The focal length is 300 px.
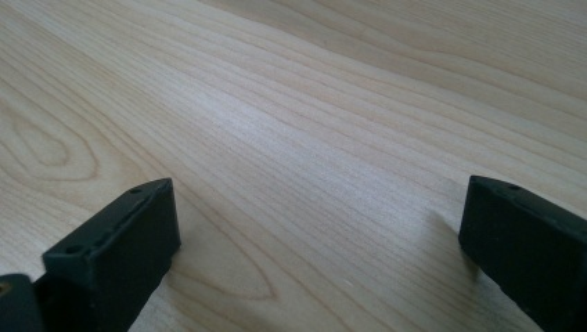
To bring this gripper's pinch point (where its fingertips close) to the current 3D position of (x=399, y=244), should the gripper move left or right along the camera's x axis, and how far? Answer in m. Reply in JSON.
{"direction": "right", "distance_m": 0.026}

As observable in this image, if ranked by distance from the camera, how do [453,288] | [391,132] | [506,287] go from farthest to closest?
1. [391,132]
2. [453,288]
3. [506,287]

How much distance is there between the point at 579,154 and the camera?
0.378 feet

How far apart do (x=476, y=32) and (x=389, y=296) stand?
132 mm

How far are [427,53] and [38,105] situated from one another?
0.561 ft

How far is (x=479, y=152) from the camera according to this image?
0.379 ft

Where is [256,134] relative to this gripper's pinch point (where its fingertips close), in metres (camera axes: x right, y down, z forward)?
(-0.023, -0.019, 0.006)

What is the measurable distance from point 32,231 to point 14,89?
6.9 centimetres

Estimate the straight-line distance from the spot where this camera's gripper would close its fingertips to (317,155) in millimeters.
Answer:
11

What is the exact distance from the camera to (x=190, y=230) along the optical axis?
10.1 cm

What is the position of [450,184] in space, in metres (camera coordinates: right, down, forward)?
(0.057, 0.007, 0.109)

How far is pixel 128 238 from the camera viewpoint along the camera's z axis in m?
0.061

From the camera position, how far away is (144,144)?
116 millimetres

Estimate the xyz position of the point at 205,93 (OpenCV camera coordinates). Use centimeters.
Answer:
(-3.7, -3.1, 12.7)

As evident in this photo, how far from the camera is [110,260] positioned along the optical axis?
56mm

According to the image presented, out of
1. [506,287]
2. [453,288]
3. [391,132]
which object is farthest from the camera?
[391,132]

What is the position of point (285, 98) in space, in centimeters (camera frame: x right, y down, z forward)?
(-0.3, -2.8, 12.7)

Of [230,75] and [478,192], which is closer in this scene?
[478,192]

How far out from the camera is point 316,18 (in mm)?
149

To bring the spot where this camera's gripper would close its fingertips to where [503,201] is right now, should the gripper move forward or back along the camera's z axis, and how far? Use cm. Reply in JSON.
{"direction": "back", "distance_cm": 4.2}

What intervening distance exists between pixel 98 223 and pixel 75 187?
0.202ft

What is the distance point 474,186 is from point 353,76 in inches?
2.83

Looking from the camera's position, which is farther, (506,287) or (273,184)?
(273,184)

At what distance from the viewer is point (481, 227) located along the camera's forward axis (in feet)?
0.257

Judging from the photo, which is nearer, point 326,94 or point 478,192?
point 478,192

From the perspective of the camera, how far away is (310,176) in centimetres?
11.0

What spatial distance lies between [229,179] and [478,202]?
0.079 meters
